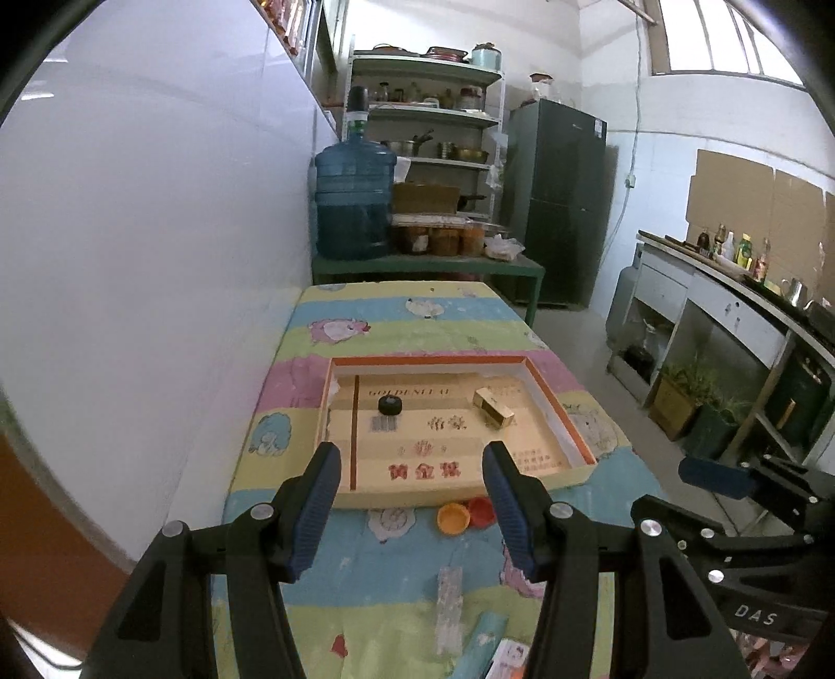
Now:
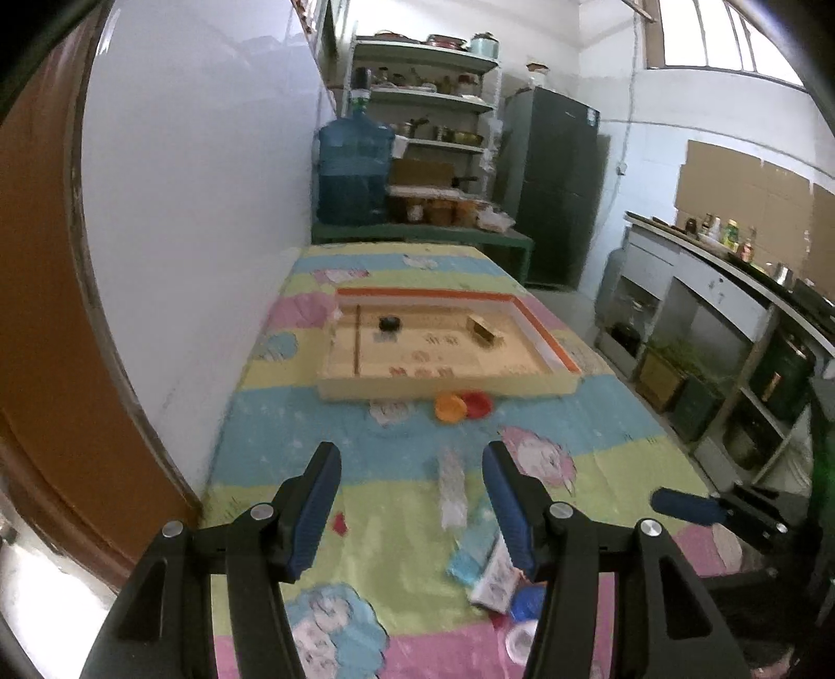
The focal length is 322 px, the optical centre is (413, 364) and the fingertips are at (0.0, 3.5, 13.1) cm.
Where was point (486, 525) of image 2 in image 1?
[481, 649]
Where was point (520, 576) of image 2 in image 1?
out of view
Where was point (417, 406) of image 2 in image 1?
[417, 514]
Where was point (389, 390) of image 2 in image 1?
[388, 501]
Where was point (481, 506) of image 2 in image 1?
[478, 628]
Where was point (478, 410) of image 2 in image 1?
[482, 518]
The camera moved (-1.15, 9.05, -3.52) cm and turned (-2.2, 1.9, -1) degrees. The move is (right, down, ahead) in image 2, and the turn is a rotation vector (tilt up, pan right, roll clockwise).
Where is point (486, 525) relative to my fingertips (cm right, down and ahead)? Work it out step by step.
Match in image 1: (481, 649)
Lens distortion: too large to triangulate
Depth by eye ≈ 21.1 cm
Right of the camera ≈ 5.4 cm
Down from the camera ≈ 11.9 cm
Offset = (right, down, depth) − fingertips = (5.4, 11.9, 21.1) − (0.0, 3.5, 13.1) = (5.4, 8.4, 8.0) cm
Is that point where the fingertips would close? no
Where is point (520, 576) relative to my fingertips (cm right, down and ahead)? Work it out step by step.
Match in image 1: out of view, so can't triangulate
Depth by eye ≈ 17.5 cm
Right of the camera ≈ 7.3 cm
Down from the camera ≈ 14.5 cm
Offset = (right, down, depth) − fingertips = (7.3, 14.5, 17.5) − (0.0, 3.5, 13.1) = (7.3, 11.0, 4.4) cm
Is that point where the fingertips would close? no
